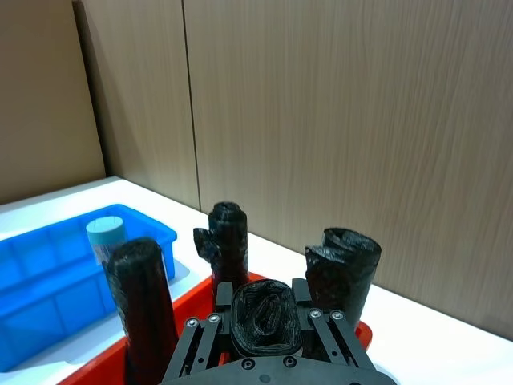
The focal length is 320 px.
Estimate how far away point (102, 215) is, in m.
0.53
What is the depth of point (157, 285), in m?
0.23
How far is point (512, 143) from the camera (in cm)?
30.3
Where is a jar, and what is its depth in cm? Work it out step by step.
Position in the image: (106, 233)
Opposite edges: (90, 243), (125, 233)
Size in the image = √((125 − 90)² + (243 − 233)²) = 36 px
Actual size ≈ 4.8 cm
Depth = focal length × actual size / size in the image = 320 × 4.8 / 36 = 42.7 cm
